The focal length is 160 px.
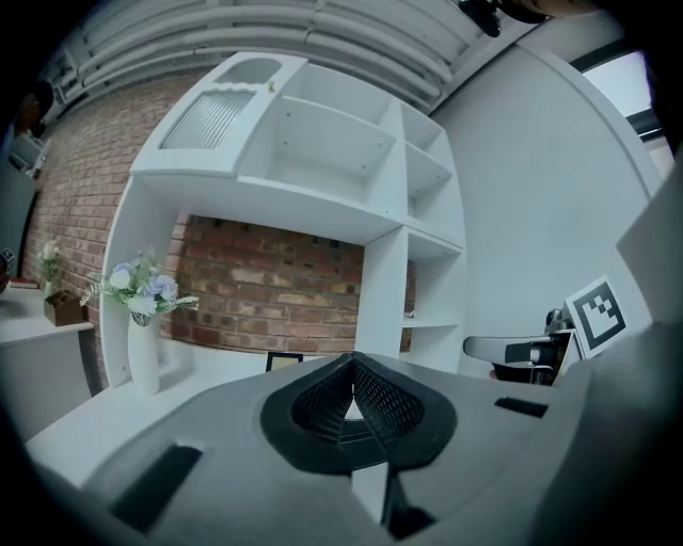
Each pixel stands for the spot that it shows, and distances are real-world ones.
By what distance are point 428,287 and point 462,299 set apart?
0.156 metres

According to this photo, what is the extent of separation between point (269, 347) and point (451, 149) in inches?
62.31

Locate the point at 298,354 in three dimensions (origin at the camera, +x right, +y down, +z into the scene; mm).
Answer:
(-150, 263, 477)

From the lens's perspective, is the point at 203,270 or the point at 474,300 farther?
the point at 474,300

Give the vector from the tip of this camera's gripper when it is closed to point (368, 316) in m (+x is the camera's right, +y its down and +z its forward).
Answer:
(0.068, 0.083, 0.386)

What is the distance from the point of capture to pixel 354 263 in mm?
656

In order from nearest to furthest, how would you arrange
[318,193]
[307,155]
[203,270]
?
[318,193] → [203,270] → [307,155]

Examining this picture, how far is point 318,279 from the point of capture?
0.600 m

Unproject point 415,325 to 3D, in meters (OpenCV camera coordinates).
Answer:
(0.185, 0.138, 0.390)

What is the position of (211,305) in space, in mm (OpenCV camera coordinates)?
(-459, 113, 461)

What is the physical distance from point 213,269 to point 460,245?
2.781ft

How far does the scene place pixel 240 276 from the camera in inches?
19.90

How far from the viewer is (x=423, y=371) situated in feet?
0.251

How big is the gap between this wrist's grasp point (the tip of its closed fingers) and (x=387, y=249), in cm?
37.7

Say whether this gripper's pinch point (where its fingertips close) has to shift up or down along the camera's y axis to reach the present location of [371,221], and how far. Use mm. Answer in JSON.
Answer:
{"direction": "up", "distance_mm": 185}

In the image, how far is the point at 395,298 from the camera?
38.6cm

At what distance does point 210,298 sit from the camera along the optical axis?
462mm

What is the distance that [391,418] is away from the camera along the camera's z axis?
0.206 ft

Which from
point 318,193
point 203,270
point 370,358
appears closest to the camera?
point 370,358

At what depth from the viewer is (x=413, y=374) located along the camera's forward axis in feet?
0.242

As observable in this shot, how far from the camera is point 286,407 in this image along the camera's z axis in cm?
4.9

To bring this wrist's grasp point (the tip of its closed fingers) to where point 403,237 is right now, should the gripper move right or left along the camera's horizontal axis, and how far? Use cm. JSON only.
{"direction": "right", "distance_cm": 14.2}

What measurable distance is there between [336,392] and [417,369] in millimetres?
49

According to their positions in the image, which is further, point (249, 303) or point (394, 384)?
point (249, 303)

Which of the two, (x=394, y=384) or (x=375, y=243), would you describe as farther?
(x=375, y=243)

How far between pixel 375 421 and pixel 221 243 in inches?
25.44

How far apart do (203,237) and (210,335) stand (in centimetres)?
35.0
